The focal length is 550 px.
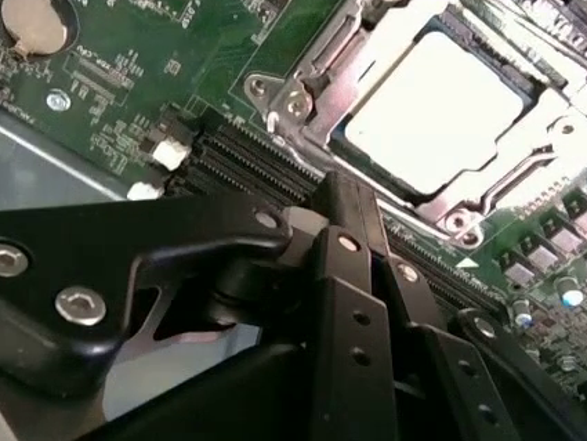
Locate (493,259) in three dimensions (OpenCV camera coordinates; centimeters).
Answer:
(7.6, 1.5, 20.6)

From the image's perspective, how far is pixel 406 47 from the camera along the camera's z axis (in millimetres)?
156

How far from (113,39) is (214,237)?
10.4cm

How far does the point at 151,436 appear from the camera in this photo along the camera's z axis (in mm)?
63

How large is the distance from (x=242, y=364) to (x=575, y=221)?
5.85 inches

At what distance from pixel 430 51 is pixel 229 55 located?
6.1cm

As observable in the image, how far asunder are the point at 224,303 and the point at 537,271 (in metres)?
0.140

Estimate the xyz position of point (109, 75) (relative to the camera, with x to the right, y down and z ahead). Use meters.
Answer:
(-0.060, -0.047, 0.181)

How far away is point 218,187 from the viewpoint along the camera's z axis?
19.7 centimetres

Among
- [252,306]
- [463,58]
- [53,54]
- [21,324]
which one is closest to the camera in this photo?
[21,324]

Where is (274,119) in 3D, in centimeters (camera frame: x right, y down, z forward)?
(-0.6, -3.2, 17.8)

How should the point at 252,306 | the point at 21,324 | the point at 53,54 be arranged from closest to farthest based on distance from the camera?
the point at 21,324, the point at 252,306, the point at 53,54

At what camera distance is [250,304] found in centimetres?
10.9

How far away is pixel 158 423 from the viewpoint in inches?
2.55

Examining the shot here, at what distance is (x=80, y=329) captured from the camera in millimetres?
70

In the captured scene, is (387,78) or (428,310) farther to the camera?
(387,78)

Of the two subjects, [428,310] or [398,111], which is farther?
[398,111]

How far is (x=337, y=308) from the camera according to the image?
0.090 meters

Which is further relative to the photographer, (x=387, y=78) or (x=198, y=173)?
(x=198, y=173)

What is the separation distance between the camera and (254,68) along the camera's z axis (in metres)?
0.174

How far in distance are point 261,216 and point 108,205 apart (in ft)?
0.104

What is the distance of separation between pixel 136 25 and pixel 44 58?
34mm

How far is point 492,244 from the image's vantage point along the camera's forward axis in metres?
0.202
